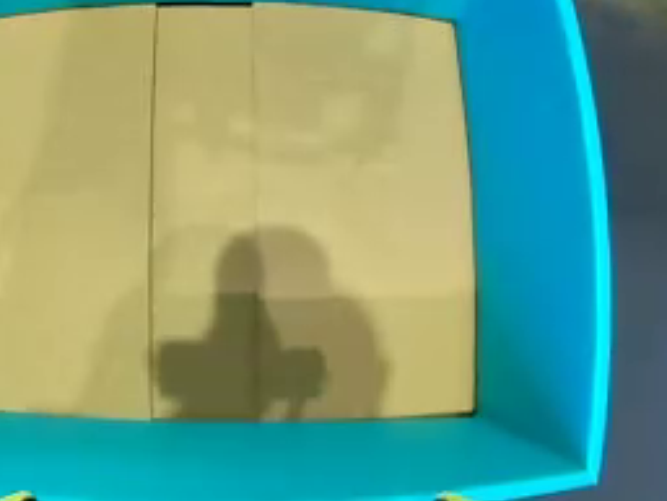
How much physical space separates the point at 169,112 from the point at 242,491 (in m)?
0.237

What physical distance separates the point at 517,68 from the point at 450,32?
0.099 meters

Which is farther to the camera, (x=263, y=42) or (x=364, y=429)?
(x=263, y=42)

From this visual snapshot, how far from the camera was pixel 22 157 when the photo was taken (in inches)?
12.34

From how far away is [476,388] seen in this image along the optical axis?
35.7cm

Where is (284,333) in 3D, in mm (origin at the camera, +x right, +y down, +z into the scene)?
(-30, 51, 336)

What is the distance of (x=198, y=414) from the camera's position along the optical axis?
321 millimetres

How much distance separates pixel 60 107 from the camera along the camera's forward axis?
32.0 centimetres

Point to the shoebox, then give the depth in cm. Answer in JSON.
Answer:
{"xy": [206, 473], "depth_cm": 22.8}

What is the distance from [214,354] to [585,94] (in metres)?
0.255

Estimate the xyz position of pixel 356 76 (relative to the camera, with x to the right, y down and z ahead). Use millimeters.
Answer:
(18, -117, 358)

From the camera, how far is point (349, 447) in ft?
0.908

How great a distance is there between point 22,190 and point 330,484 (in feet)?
0.856

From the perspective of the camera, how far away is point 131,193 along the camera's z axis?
325 millimetres

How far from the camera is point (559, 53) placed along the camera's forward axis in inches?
9.77

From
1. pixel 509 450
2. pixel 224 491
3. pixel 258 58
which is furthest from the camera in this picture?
pixel 258 58

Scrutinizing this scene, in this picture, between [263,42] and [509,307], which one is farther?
[263,42]

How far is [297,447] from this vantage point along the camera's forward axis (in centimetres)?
27.6
